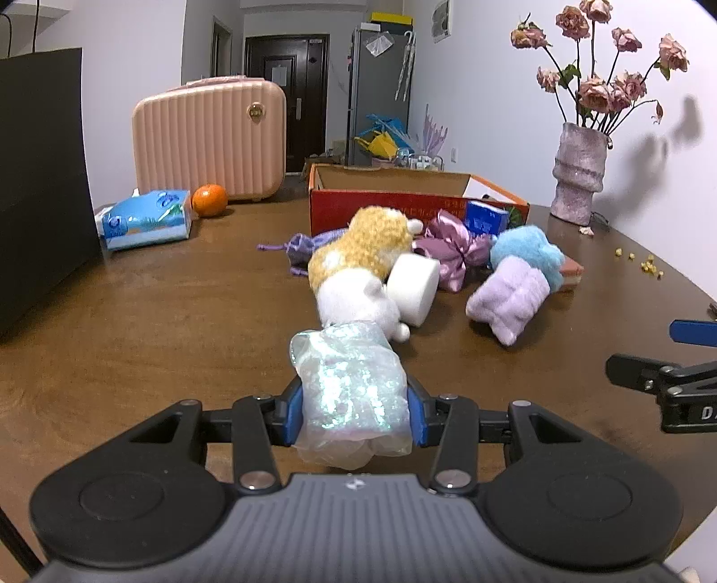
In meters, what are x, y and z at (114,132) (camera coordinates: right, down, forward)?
(-2.109, -1.459, 2.076)

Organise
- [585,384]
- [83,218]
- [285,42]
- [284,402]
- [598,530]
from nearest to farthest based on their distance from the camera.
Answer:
1. [598,530]
2. [284,402]
3. [585,384]
4. [83,218]
5. [285,42]

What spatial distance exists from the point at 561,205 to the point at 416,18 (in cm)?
282.1

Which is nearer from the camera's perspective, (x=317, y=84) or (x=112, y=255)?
(x=112, y=255)

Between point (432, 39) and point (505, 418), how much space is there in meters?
2.841

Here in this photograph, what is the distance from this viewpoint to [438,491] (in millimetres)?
57

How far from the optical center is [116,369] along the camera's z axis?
0.711 feet

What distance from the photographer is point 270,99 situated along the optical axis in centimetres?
50.4

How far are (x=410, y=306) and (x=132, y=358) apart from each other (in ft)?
0.767

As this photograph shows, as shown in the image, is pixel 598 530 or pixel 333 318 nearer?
pixel 598 530

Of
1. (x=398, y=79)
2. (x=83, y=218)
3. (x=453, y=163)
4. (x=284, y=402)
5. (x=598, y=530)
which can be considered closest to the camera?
(x=598, y=530)

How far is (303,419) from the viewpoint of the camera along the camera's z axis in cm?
11.9

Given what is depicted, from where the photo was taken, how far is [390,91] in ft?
8.798

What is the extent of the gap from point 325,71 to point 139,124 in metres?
4.490

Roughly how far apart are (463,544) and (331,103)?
5.042m

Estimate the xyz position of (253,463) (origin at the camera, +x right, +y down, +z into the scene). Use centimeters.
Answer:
(-2.3, 3.6, 6.5)

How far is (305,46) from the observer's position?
12.036ft

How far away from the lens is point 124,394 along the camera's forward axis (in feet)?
0.646

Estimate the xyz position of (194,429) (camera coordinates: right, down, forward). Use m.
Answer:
(-0.044, 0.035, 0.077)

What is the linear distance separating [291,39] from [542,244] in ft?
16.327

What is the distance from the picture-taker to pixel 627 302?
36.0cm

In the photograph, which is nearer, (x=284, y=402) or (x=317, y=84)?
(x=284, y=402)

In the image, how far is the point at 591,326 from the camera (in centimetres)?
30.4
